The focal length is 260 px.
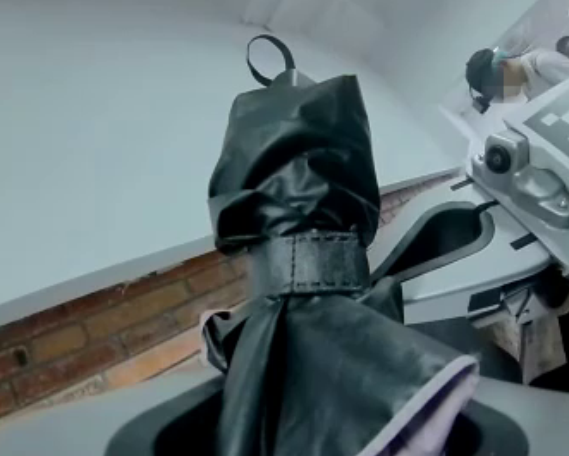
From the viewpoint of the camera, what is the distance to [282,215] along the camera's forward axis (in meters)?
0.109

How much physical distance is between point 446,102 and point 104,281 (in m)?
2.721

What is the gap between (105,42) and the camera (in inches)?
25.72

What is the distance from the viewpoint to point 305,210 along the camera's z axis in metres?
0.108

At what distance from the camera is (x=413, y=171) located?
1.308 m

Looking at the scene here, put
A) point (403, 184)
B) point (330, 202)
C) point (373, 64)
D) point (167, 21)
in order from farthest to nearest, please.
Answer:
point (373, 64) → point (403, 184) → point (167, 21) → point (330, 202)

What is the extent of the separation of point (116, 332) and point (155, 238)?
19.5 centimetres

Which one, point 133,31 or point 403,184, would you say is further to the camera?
point 403,184

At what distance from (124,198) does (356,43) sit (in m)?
2.531

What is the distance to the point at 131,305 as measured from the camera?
46.3 centimetres

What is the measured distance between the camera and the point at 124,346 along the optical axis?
0.418 metres

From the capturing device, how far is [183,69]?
75.6cm

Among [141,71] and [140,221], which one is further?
[141,71]

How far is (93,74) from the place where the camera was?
0.562 meters

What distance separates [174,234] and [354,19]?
239.8 cm

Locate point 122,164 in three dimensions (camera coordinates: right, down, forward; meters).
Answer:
(-0.326, -0.128, 0.479)

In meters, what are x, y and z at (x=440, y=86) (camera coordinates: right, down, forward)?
(1.387, -1.298, 1.938)

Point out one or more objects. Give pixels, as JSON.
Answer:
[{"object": "folded umbrella", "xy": [289, 305]}]
